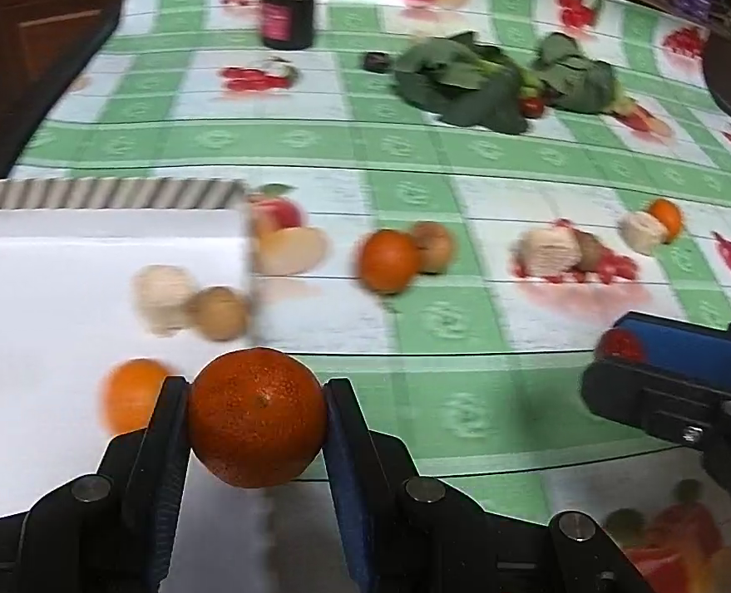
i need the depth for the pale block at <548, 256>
27.0 cm
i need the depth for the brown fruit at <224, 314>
20.7 cm
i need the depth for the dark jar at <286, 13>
42.0 cm
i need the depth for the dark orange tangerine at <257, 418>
10.3 cm
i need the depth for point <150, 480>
7.7 cm
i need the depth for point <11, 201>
21.6 cm
